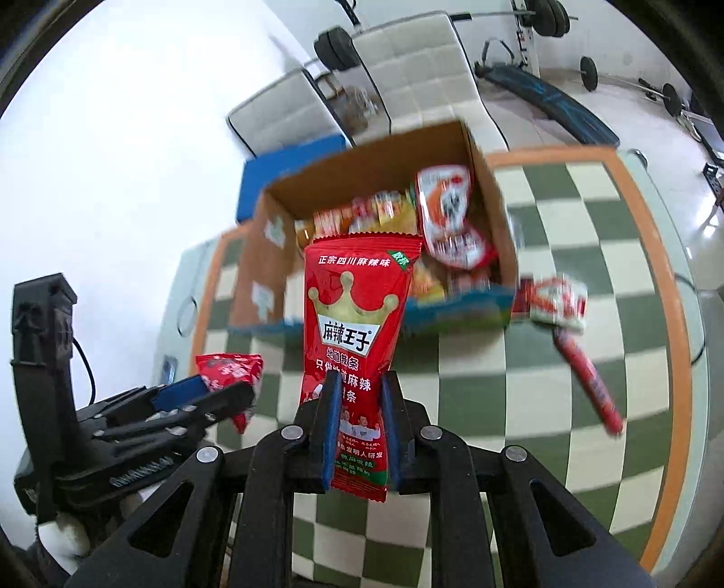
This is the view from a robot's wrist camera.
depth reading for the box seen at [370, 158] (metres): 0.366
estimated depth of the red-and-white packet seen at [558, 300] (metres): 0.263
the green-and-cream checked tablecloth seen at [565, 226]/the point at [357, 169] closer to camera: green-and-cream checked tablecloth seen at [565, 226]
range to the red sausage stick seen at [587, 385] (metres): 0.227
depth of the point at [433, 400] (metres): 0.297
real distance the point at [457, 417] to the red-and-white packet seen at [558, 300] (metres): 0.177
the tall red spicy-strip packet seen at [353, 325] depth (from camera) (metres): 0.102
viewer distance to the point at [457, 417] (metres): 0.280
